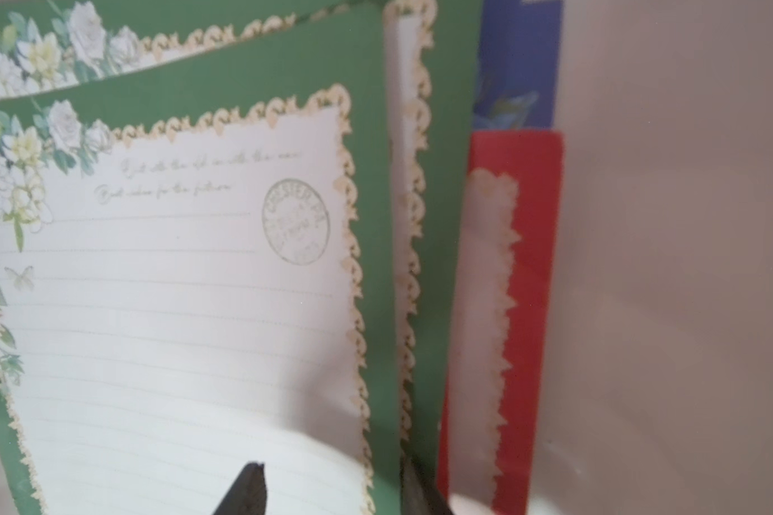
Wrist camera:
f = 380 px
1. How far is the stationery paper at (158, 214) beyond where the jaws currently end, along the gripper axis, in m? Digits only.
0.035
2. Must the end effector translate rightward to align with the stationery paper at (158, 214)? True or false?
false
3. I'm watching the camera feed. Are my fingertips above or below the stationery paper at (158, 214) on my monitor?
below
